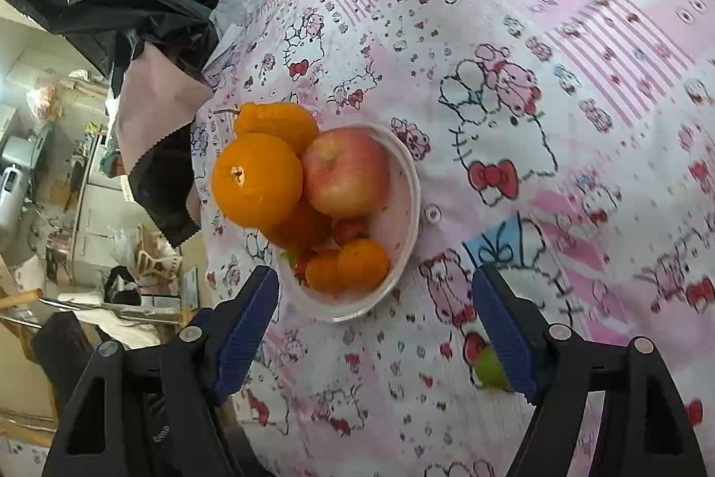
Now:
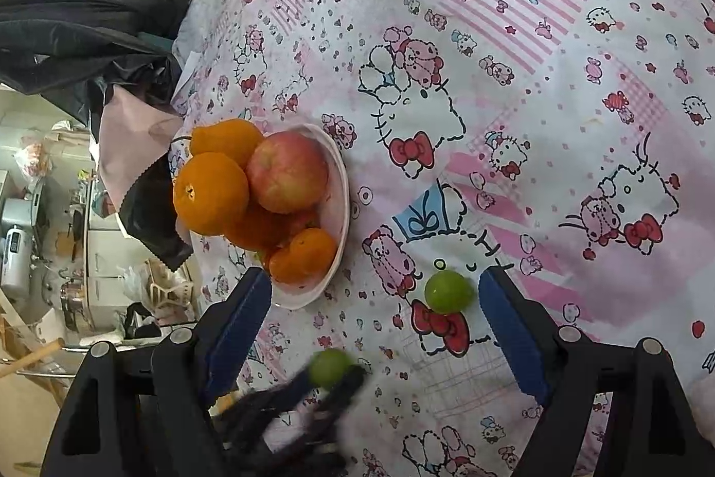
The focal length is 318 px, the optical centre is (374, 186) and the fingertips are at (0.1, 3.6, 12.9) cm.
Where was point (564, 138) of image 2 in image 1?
[652, 195]
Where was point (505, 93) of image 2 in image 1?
[600, 140]
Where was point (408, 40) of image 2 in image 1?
[504, 62]
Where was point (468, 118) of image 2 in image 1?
[560, 156]
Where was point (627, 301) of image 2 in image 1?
[677, 353]
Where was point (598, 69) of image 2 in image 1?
[689, 137]
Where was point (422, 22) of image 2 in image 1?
[523, 47]
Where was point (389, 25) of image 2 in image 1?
[483, 42]
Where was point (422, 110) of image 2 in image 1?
[510, 137]
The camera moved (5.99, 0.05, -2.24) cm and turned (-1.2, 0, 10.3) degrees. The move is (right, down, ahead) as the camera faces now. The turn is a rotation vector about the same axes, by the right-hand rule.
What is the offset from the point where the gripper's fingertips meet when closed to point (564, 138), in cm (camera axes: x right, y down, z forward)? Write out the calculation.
Same point in image 1: (652, 195)
Lens distortion: too large to triangulate
Estimated depth ~ 16.7 cm
Right of the camera ~ 11.5 cm
Down from the camera ~ -3.0 cm
Offset = (right, down, depth) - fingertips = (11.5, -3.0, 16.7) - (0.1, 3.6, 12.9) = (11.4, -6.6, 3.8) cm
Between the fingers? no
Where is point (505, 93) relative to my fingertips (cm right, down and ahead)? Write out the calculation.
Same point in image 1: (600, 140)
Lens distortion: too large to triangulate
Estimated depth ~ 19.9 cm
Right of the camera ~ 9.0 cm
Down from the camera ~ -6.4 cm
Offset = (right, down, depth) - fingertips = (9.0, -6.4, 19.9) - (0.1, 3.6, 12.9) = (8.9, -10.0, 7.0) cm
Between the fingers? no
